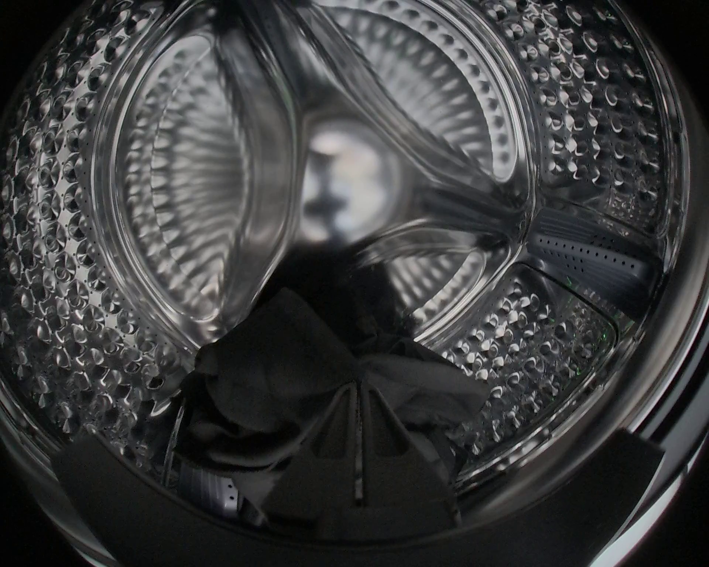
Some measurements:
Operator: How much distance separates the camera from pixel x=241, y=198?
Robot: 11.6 cm
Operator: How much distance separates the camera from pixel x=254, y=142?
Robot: 10.1 cm
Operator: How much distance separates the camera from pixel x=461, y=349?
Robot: 25.0 cm
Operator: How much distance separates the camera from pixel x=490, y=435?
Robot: 16.5 cm
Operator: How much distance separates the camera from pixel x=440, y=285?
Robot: 24.2 cm
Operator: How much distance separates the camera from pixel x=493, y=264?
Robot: 23.9 cm
